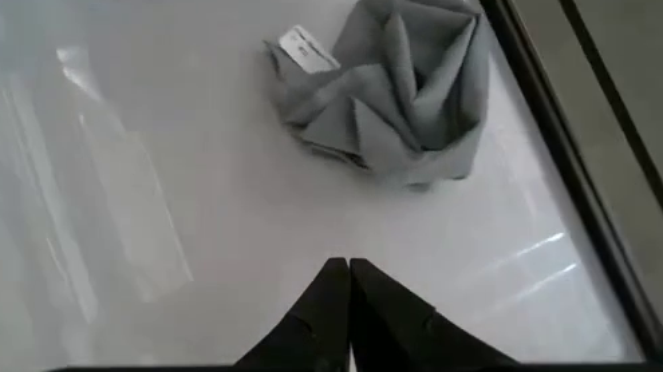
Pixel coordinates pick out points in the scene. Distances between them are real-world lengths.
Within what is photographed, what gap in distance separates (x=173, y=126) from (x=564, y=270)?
1.198 ft

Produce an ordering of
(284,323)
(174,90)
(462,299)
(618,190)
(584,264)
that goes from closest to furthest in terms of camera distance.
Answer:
(284,323) → (174,90) → (462,299) → (584,264) → (618,190)

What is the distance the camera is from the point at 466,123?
0.323 metres

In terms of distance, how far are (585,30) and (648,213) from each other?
2.525 ft

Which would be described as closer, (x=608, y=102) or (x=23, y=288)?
(x=23, y=288)

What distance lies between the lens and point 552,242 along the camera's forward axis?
0.407 m

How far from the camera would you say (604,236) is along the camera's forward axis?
416mm

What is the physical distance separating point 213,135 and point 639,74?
6.764 ft

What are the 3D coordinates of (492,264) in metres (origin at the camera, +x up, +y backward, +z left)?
(-0.069, -0.383, -0.140)

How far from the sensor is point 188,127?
332mm

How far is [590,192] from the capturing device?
0.420 metres

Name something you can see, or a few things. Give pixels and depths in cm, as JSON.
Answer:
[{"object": "crumpled grey cloth", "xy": [390, 82], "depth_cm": 33.5}]

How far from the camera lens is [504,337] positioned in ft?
1.210

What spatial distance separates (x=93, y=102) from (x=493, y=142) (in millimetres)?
345

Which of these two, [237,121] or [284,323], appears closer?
[284,323]

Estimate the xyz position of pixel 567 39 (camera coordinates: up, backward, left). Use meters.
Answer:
(0.584, -1.783, -0.936)

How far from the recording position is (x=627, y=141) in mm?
1715

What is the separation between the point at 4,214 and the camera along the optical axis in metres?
0.278
